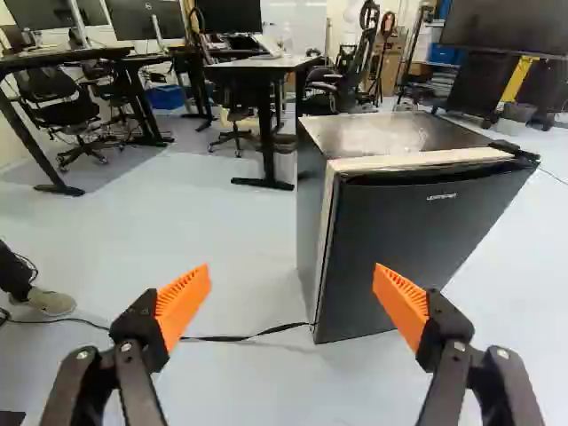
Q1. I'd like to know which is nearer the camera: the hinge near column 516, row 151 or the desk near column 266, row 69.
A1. The hinge.

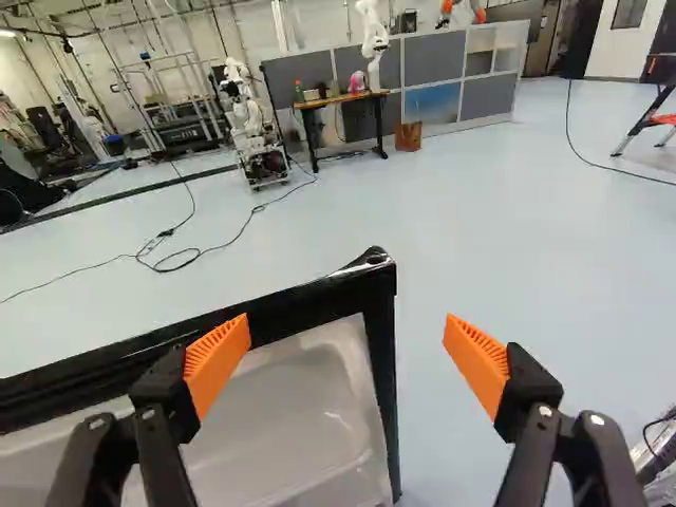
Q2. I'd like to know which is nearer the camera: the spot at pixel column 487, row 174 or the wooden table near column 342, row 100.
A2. The spot at pixel column 487, row 174.

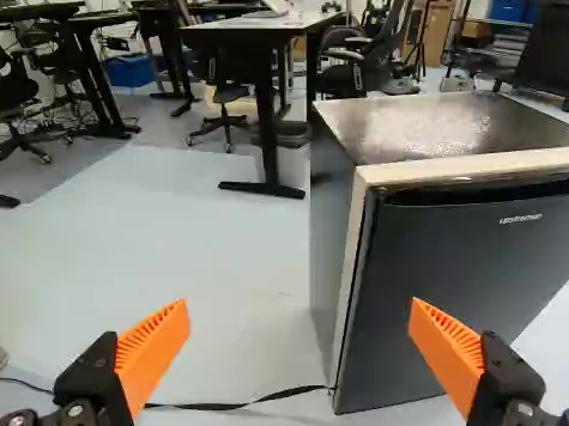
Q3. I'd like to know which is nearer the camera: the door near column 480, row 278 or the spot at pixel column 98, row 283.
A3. The door near column 480, row 278.

